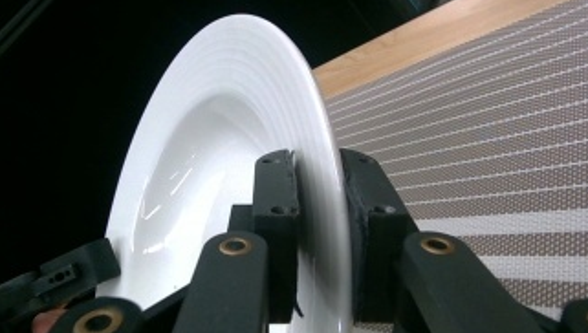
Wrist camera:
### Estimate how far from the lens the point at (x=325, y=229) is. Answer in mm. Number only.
83

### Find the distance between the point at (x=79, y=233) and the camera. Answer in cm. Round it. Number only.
114

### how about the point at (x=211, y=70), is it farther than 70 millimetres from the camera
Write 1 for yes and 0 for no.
1

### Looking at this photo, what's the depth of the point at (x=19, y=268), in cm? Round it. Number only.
107

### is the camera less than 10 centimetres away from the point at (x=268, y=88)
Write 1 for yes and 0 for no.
0

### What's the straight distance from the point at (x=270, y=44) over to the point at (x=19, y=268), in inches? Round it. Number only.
49

